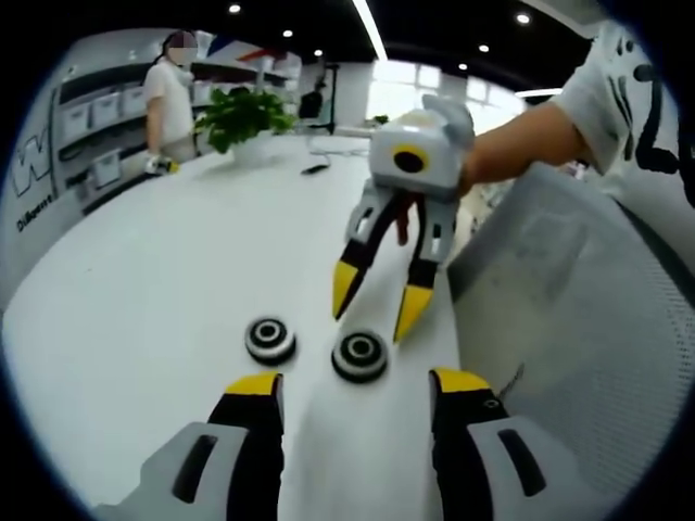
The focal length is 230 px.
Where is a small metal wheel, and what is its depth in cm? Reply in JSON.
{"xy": [361, 355], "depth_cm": 16.3}
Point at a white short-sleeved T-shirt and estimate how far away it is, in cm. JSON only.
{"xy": [179, 127], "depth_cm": 82.9}
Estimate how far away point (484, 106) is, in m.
3.322
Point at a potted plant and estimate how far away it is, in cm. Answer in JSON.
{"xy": [240, 114], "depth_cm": 55.2}
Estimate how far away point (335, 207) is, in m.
0.423
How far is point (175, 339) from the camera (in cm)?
16.8
